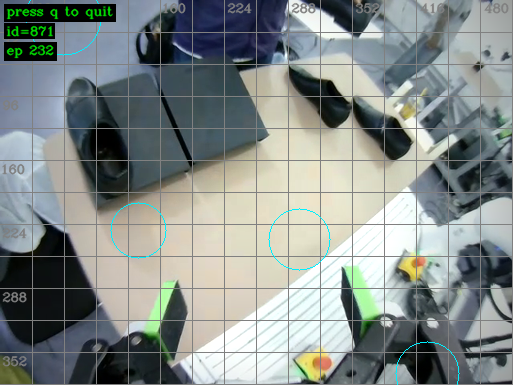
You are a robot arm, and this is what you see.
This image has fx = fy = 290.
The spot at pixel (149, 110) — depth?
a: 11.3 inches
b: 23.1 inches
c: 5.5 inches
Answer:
b
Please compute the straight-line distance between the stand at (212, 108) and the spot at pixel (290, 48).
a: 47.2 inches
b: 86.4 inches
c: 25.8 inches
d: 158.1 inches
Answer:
b
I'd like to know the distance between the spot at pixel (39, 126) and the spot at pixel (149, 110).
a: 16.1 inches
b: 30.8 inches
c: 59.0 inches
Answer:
c
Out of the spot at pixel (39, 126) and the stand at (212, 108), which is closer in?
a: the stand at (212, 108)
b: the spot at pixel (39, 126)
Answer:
a
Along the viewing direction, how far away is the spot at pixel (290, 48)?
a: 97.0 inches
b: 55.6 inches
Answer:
a
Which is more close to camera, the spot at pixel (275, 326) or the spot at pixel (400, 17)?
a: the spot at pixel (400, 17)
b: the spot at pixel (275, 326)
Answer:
b
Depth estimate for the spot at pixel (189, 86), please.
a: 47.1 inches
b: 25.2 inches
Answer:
b
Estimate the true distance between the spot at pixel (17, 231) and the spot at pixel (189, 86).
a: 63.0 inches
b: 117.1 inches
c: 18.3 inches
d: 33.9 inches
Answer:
d
